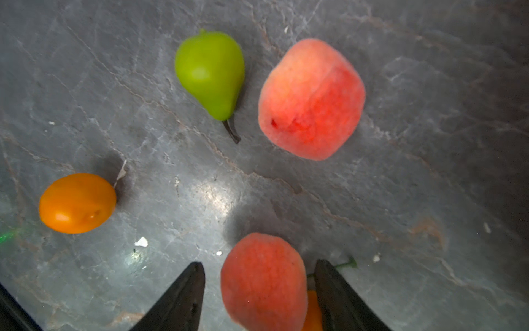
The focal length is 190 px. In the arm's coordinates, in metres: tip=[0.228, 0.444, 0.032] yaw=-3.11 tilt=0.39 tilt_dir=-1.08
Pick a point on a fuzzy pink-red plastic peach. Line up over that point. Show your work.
Fuzzy pink-red plastic peach: pixel (263, 283)
Spot straight below the gripper: (256, 270)
Error right in the picture ≈ 0.005 m
Error up in the picture ≈ 0.007 m (measured in the arm's xy plane; from this camera angle, the point appears below the landing spot)
Picture right, in the arm's axes = (cos(yaw), sin(yaw)) = (cos(-3.11), sin(-3.11)) = (-1.000, -0.032)
Picture up, in the arm's axes = (-sin(yaw), cos(yaw)) = (0.032, -1.000)
Move = error right × picture right + error up × picture up = 0.005 × (-1.000, -0.032) + 0.007 × (0.032, -1.000) = (-0.005, -0.007) m
New position = tip + move = (0.228, 0.444) + (-0.005, -0.007) = (0.223, 0.437) m
Length of the move = √((-0.005)² + (-0.007)²) = 0.009 m
Lined up already (within 0.02 m)? 0.009 < 0.02, so yes
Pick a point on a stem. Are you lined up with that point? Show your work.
Stem: pixel (231, 133)
Spot straight below the gripper: (256, 270)
Error right in the picture ≈ -0.017 m
Error up in the picture ≈ 0.065 m
Picture right, in the arm's axes = (cos(yaw), sin(yaw)) = (cos(-3.11), sin(-3.11)) = (-1.000, -0.032)
Picture up, in the arm's axes = (-sin(yaw), cos(yaw)) = (0.032, -1.000)
Move = error right × picture right + error up × picture up = -0.017 × (-1.000, -0.032) + 0.065 × (0.032, -1.000) = (0.019, -0.064) m
New position = tip + move = (0.228, 0.444) + (0.019, -0.064) = (0.247, 0.380) m
Length of the move = √(0.019² + (-0.064)²) = 0.067 m
Lined up (within 0.02 m)? 0.067 ≥ 0.02, so no
